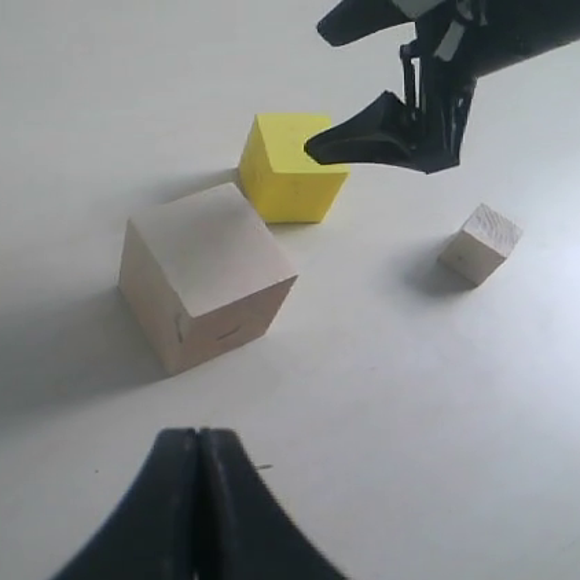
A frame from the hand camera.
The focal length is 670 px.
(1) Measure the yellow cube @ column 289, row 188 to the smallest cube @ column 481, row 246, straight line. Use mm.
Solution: 153
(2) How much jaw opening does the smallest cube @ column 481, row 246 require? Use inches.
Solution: 2.1
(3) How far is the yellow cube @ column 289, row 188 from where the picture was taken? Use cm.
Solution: 49.9
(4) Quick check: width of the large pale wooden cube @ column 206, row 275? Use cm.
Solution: 10.6
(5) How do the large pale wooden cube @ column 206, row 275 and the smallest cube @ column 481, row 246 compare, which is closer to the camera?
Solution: large pale wooden cube
